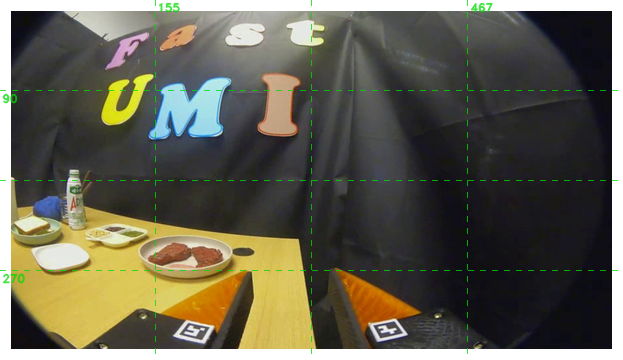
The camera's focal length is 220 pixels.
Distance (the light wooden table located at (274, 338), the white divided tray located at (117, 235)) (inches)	19.7
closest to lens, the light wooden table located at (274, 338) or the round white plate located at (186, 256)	light wooden table
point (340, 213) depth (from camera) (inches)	31.7
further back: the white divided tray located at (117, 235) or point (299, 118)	point (299, 118)
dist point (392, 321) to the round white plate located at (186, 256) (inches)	17.9
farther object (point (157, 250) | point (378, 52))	point (378, 52)
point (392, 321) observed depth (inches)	2.6
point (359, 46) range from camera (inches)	33.5
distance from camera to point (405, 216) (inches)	25.2
